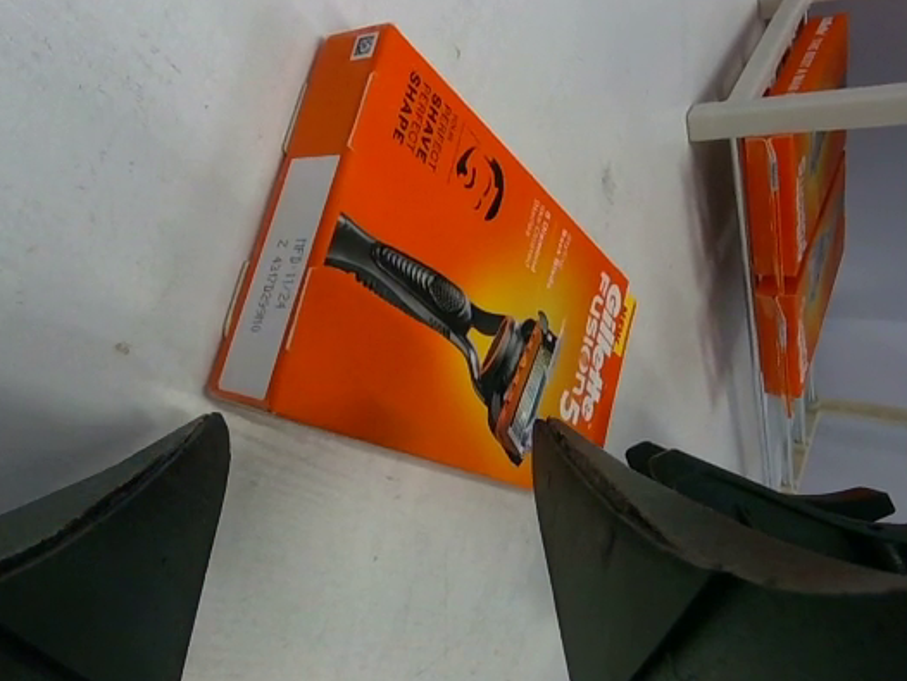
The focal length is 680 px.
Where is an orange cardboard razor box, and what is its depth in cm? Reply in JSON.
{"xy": [426, 309], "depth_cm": 18.6}
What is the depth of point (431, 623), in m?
0.252
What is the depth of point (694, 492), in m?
0.269
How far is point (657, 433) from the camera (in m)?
0.426
